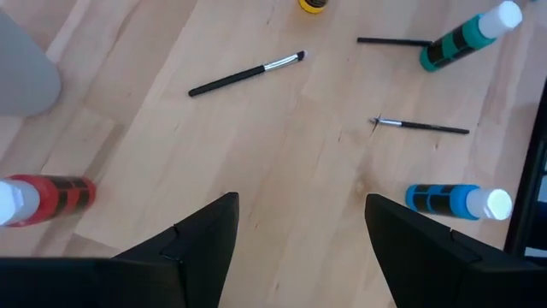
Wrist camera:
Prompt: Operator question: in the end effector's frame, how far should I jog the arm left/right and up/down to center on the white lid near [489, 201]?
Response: 17.3 cm to the right, 6.1 cm down

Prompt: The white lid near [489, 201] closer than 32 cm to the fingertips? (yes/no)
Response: yes

